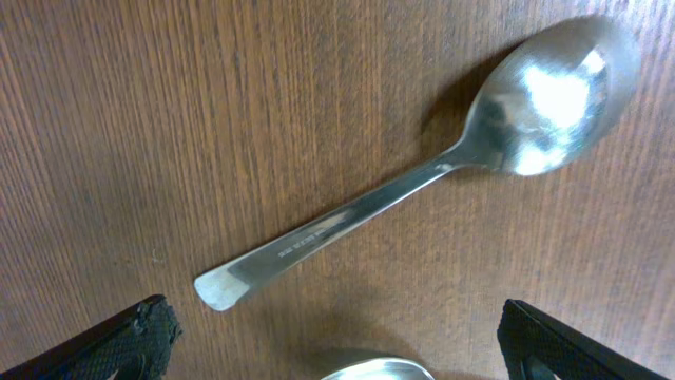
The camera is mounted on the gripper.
If this image had been mistakenly mirrored left-to-right, on which side of the spoon located at x=552, y=99 would the utensil located at x=383, y=364 appear, left or right?
Right.
In the camera image, if the gripper moves a little to the right, is it moving toward or away from the spoon located at x=552, y=99?
Toward.
